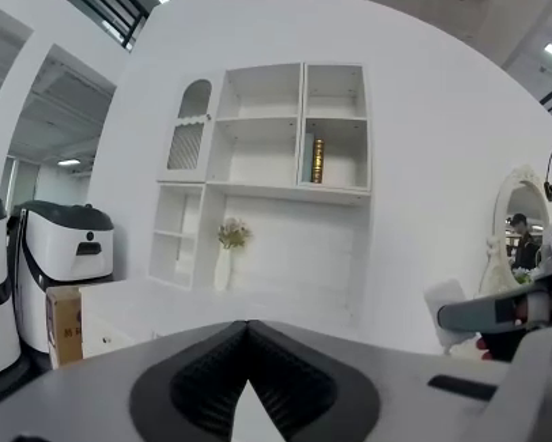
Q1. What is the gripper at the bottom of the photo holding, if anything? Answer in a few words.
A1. Nothing that can be seen.

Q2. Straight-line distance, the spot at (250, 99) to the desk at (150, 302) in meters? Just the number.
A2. 1.186

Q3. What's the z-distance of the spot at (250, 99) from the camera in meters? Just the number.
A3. 1.127

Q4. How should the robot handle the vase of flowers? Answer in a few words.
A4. Grip the vase gently, keeping it upright.

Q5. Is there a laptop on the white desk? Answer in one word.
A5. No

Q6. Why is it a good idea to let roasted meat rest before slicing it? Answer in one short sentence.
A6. Resting helps the meat keep more of its juices when it is cut.

